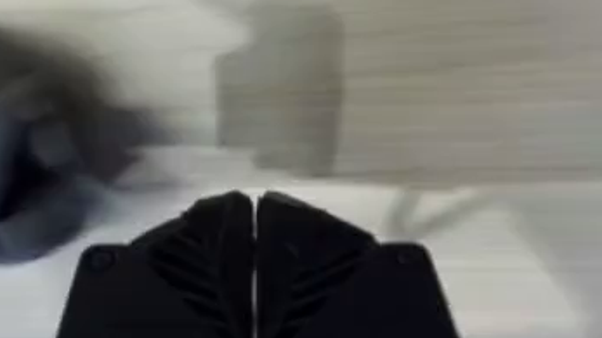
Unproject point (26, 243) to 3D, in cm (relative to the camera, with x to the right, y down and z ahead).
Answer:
(-9.0, 2.5, 20.3)

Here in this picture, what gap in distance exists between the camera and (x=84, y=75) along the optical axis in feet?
0.718

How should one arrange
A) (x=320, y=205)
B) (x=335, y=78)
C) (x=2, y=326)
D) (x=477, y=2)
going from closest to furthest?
(x=477, y=2) → (x=335, y=78) → (x=320, y=205) → (x=2, y=326)

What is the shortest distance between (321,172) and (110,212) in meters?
0.093

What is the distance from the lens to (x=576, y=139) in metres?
0.207

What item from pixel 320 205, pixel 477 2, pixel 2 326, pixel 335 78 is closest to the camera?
pixel 477 2

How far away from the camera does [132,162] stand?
0.241m

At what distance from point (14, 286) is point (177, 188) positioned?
0.399ft

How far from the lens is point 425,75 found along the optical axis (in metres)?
0.201

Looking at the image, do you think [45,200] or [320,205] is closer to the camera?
[45,200]

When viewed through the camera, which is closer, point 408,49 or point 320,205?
point 408,49

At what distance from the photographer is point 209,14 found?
0.649 ft

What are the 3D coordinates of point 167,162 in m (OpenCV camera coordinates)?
(-0.051, -0.003, 0.238)

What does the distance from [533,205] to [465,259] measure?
3.5 cm

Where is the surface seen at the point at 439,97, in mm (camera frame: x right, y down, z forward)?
(43, -23, 205)

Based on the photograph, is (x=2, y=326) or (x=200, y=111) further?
(x=2, y=326)

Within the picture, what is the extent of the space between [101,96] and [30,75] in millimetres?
26

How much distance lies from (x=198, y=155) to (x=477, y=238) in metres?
0.107

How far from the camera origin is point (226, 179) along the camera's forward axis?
240mm

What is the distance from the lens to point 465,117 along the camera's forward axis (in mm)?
208

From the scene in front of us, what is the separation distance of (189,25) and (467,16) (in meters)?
0.085

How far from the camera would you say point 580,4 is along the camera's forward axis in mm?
181

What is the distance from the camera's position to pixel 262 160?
23.2 cm
